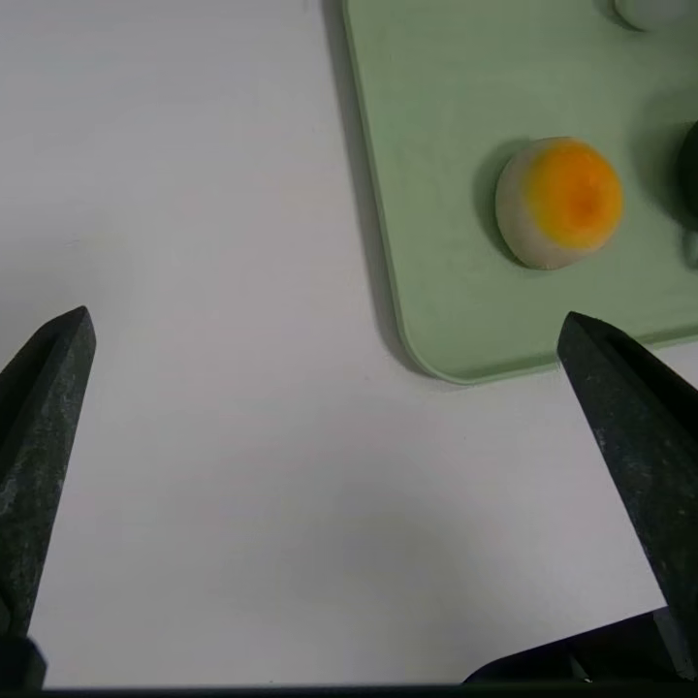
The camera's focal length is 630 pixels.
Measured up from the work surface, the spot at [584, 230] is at 32mm.
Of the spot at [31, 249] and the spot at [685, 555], the spot at [31, 249] is lower.
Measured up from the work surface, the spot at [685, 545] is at 219mm.
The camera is 292mm above the work surface.
